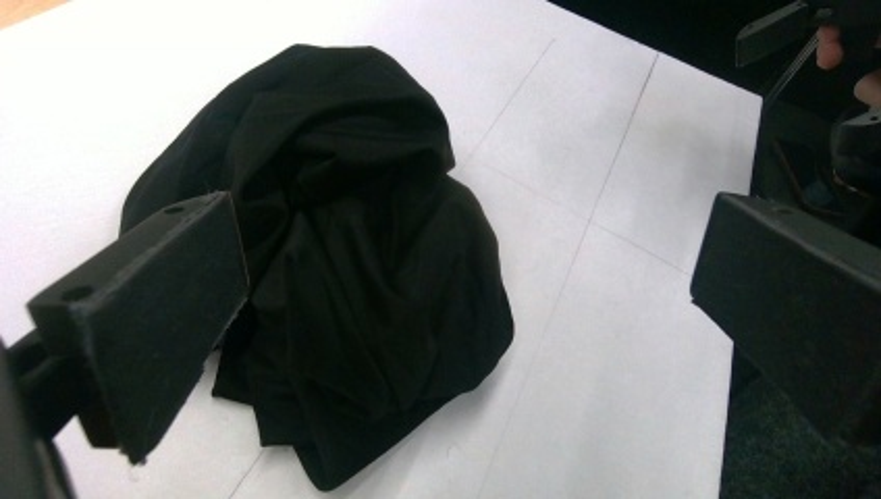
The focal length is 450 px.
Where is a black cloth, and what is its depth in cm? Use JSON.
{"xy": [370, 331], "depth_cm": 15.8}
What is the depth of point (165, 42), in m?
0.313
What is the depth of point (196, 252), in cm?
7.3
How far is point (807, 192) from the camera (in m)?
0.760
